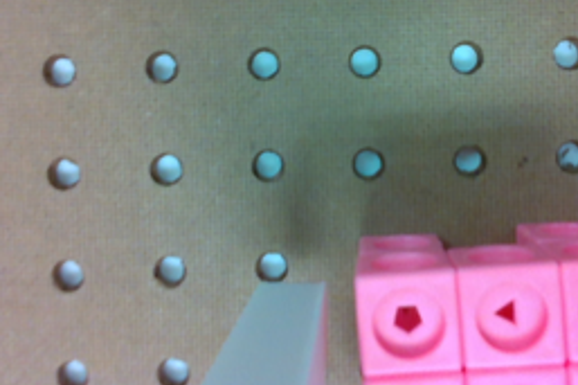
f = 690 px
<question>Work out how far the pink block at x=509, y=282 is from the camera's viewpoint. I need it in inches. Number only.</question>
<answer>5.2</answer>
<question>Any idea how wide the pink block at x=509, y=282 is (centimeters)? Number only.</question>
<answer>1.9</answer>
